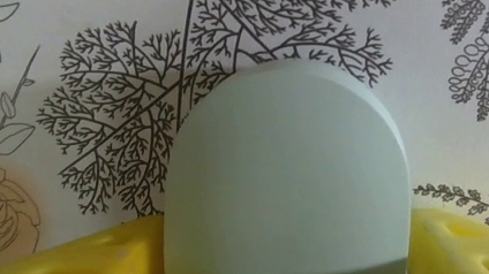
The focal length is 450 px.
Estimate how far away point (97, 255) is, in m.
0.07
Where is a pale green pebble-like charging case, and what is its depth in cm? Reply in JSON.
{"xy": [288, 175], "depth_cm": 6.9}
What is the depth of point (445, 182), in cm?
9.2
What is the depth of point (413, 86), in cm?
9.0
